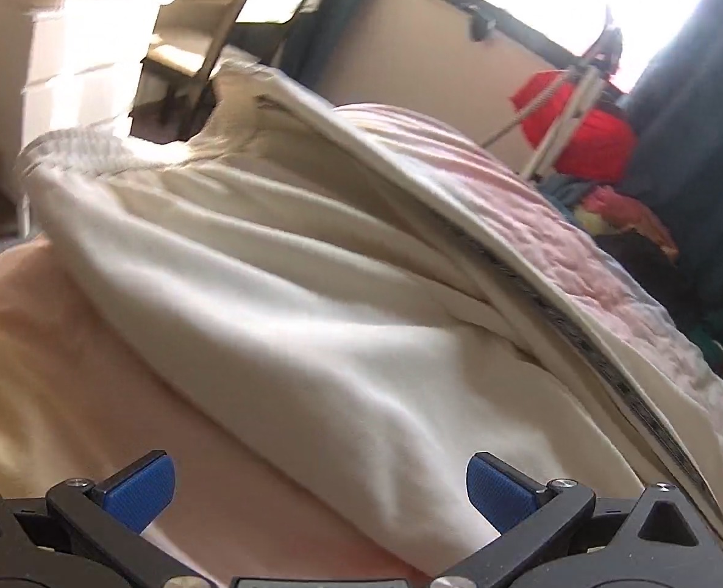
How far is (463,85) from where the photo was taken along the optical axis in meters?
1.61

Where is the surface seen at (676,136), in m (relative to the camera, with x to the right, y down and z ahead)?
(1.133, -0.597, 1.274)

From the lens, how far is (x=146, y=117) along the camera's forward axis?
63.42 inches

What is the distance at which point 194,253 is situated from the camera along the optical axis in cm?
22.5

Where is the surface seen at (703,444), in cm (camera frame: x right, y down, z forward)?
(42.3, 16.4, 41.4)

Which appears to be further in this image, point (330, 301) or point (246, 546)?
point (330, 301)

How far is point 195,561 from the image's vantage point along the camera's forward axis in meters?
0.16

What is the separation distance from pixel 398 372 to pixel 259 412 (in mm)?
94

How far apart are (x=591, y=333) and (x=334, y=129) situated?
27.6 cm

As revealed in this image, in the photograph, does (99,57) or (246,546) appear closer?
(246,546)

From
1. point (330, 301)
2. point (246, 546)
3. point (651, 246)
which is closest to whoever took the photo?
point (246, 546)

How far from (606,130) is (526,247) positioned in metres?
0.94

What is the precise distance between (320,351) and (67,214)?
0.15 meters

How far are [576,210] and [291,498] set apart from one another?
1.48 meters

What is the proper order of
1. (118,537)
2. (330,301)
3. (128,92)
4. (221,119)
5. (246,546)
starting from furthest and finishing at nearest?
(128,92)
(221,119)
(330,301)
(246,546)
(118,537)

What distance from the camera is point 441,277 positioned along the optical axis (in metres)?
0.35

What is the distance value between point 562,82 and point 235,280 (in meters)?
1.22

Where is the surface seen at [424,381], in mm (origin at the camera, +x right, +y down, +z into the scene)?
(40, 54, 280)

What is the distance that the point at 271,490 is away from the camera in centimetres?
19.5

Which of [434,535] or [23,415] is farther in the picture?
[434,535]

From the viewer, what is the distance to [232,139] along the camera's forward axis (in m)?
0.40

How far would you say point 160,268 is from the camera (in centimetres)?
21.0

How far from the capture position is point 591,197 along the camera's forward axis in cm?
138.1
